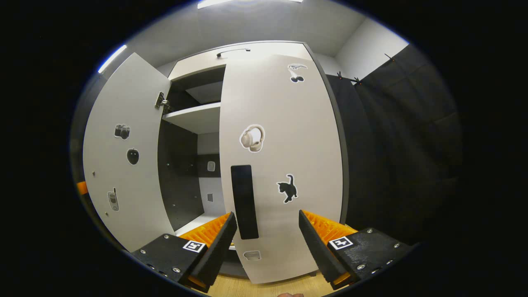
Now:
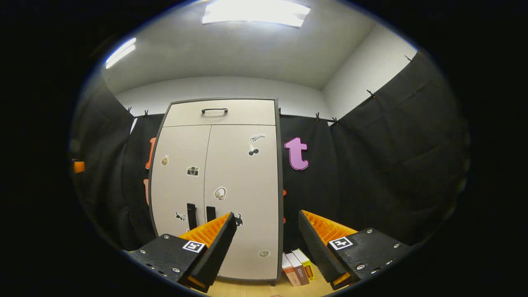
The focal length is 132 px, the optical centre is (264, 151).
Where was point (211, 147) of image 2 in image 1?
[235, 81]
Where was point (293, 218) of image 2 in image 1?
hidden
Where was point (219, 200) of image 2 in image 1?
[251, 152]
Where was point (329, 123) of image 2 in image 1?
[352, 83]
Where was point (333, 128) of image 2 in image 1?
[357, 88]
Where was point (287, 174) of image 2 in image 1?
hidden
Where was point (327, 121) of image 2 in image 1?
[350, 80]
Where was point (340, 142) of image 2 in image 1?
[368, 101]
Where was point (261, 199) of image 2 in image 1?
[320, 145]
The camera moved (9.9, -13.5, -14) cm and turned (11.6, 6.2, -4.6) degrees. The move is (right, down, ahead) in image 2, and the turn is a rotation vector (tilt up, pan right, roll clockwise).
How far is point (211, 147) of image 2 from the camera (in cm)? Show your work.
Match in image 1: (235, 81)
Lens distortion: too large to triangulate
Depth: about 45.8 cm
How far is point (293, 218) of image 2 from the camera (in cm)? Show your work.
Match in image 1: hidden, so can't triangulate
Depth: about 81.0 cm
